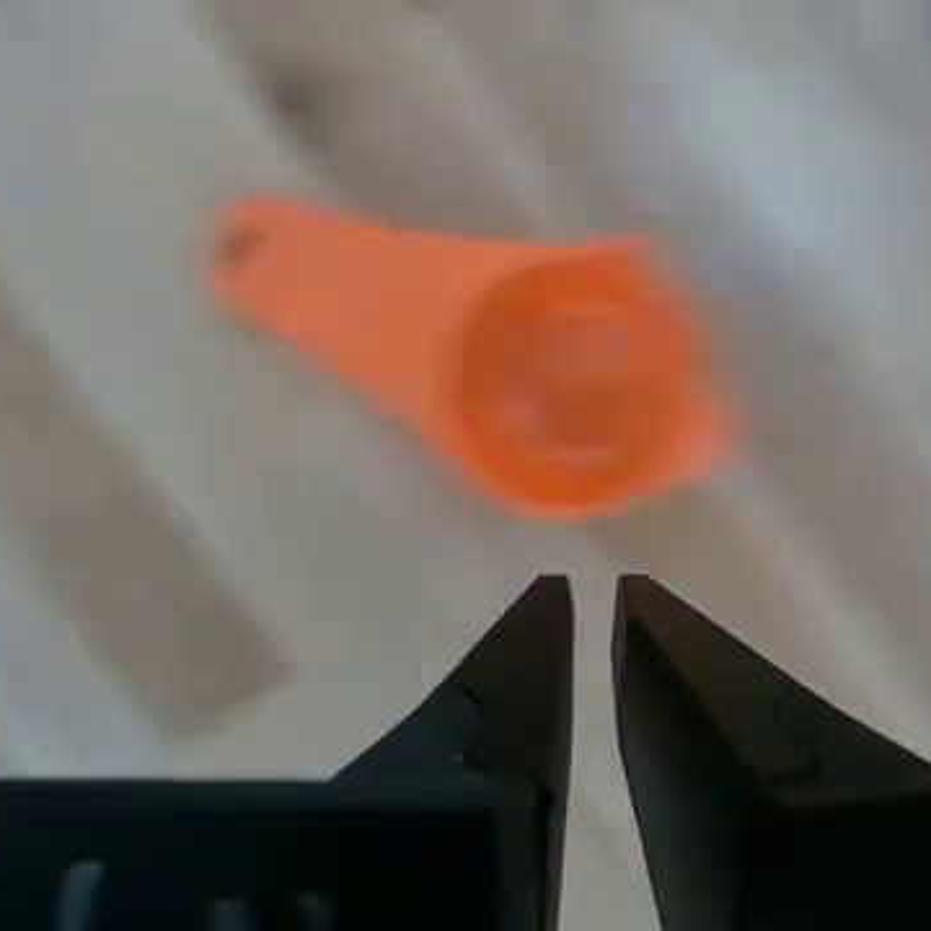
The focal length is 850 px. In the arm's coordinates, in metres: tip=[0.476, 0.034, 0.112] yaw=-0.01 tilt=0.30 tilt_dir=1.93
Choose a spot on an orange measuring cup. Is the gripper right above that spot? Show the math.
Orange measuring cup: at (518, 345)
Spot straight below the gripper: (607, 510)
Offset right in the image ≈ -0.022 m
Offset up in the image ≈ 0.042 m
Image right, in the arm's axes = (cos(yaw), sin(yaw)) = (cos(-0.01), sin(-0.01)) = (1.000, -0.010)
Image up, in the arm's axes = (-sin(yaw), cos(yaw)) = (0.010, 1.000)
Move = offset right · image right + offset up · image up = -0.022 · (1.000, -0.010) + 0.042 · (0.010, 1.000) = (-0.022, 0.042) m
Target = tip + move = (0.476, 0.034) + (-0.022, 0.042) = (0.454, 0.076) m
Length of the move = √((-0.022)² + 0.042²) = 0.047 m
Lined up (within 0.02 m)? 0.047 ≥ 0.02, so no
